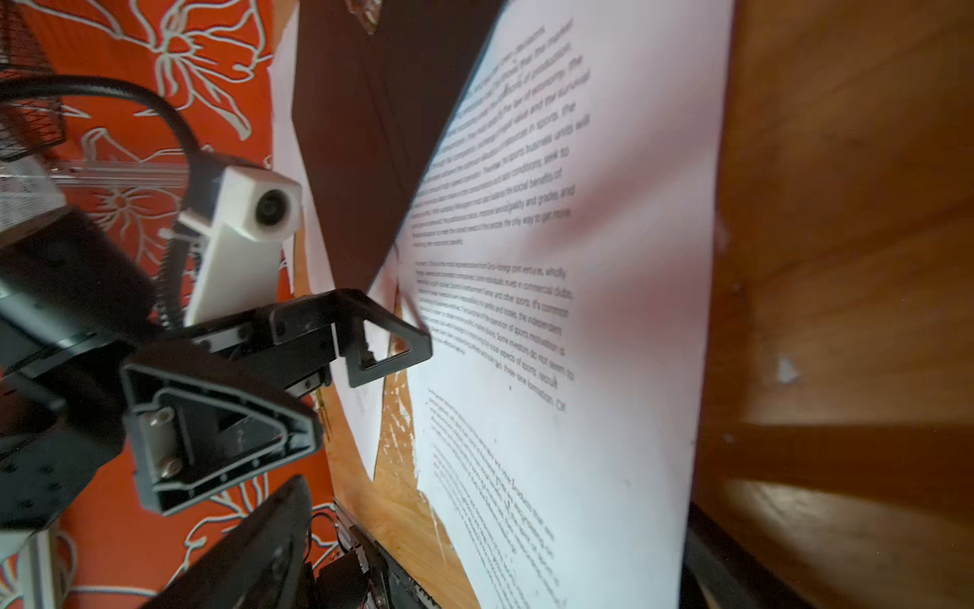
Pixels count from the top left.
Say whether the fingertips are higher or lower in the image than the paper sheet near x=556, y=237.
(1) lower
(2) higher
(1) lower
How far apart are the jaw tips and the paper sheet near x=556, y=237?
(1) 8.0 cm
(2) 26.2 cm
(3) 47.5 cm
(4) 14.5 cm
(1) 8.0 cm
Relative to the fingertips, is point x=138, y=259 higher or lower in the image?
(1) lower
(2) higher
(2) higher
